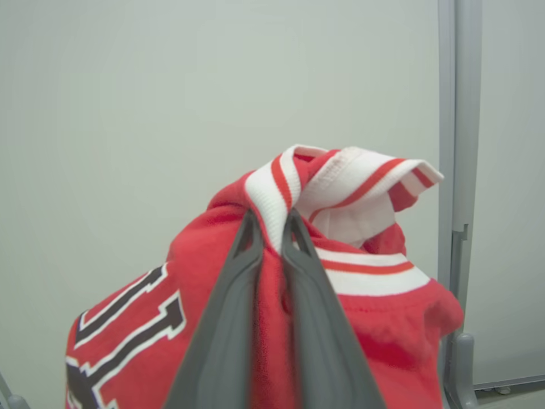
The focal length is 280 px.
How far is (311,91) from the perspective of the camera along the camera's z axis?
1.477 ft

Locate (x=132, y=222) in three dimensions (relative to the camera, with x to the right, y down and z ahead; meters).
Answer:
(-0.255, 0.034, 0.510)

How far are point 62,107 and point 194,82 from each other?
0.741 ft

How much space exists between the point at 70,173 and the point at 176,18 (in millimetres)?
318

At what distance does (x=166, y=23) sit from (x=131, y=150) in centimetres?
21.2

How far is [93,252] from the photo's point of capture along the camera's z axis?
0.526 metres

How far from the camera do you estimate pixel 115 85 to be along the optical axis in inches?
17.54

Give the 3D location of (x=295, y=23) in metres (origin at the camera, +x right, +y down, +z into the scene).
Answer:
(0.036, -0.286, 0.424)

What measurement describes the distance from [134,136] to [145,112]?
0.045m

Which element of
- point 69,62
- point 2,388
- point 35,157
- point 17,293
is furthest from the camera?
point 2,388

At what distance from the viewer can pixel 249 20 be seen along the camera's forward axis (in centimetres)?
42.3

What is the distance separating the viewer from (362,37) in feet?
1.409

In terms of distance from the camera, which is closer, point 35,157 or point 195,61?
point 195,61

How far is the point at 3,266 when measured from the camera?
1.746 feet

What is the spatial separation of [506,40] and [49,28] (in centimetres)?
74.0

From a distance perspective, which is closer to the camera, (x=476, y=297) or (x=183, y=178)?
(x=183, y=178)

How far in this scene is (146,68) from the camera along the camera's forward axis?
440mm

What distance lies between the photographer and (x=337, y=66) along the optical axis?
1.447 ft

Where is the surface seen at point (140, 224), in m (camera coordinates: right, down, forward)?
(-0.241, 0.036, 0.511)

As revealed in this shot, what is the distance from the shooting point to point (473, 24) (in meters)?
0.421

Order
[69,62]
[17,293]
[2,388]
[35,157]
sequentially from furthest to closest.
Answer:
[2,388] → [17,293] → [35,157] → [69,62]

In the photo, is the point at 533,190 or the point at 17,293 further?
the point at 17,293

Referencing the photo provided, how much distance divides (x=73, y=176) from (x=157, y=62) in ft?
0.815
